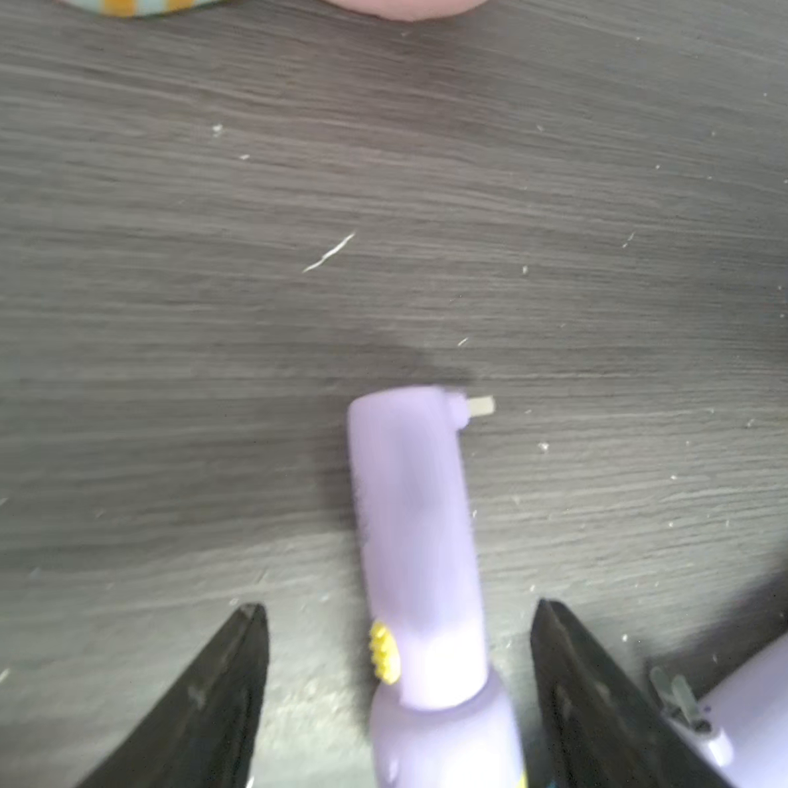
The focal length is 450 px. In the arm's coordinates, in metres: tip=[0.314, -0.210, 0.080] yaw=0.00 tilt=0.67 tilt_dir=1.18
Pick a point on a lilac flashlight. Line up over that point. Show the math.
Lilac flashlight: pixel (445, 731)
Spot straight below the gripper: (339, 558)
Gap right in the image ≈ 0.022 m
Gap up in the image ≈ -0.035 m
Image right, in the arm's axes = (cos(yaw), sin(yaw)) = (cos(0.00), sin(0.00)) = (1.000, 0.000)
Image up, in the arm's axes = (-sin(yaw), cos(yaw)) = (0.000, 1.000)
Move = gap right × image right + gap up × image up = 0.022 × (1.000, 0.000) + (-0.035) × (0.000, 1.000) = (0.022, -0.035) m
Goal = tip + move = (0.314, -0.210) + (0.022, -0.035) = (0.336, -0.245) m
Length of the move = √(0.022² + (-0.035)²) = 0.041 m
Lined up before moving (within 0.02 m)? 0.041 ≥ 0.02, so no
